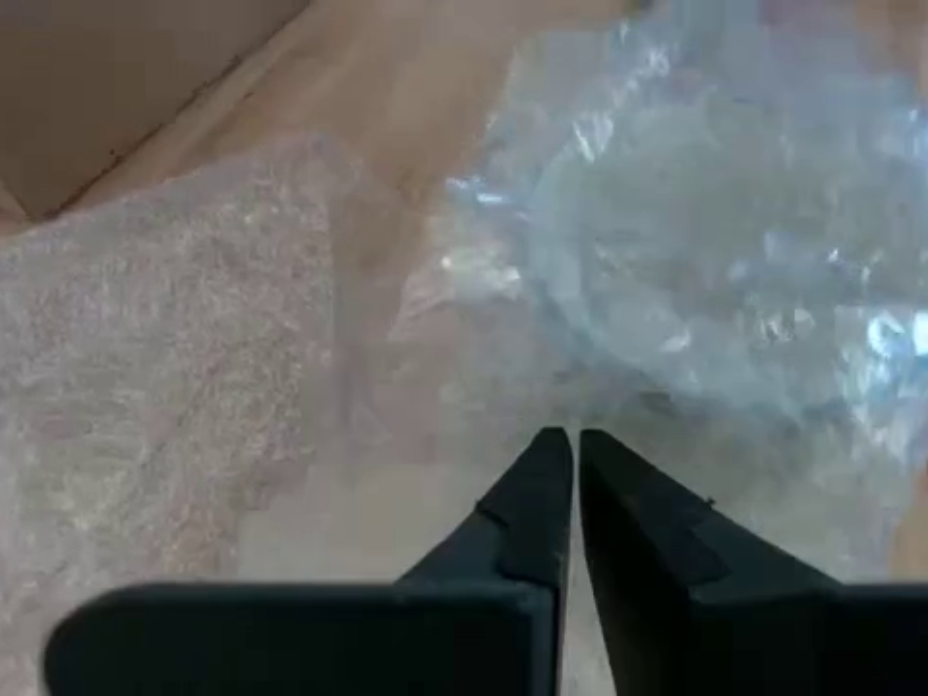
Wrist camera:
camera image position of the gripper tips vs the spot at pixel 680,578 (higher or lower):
higher
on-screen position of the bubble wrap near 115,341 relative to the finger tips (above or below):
above
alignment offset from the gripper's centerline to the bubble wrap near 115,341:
17.5 cm left / 2.5 cm down
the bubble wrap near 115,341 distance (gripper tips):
22.6 cm
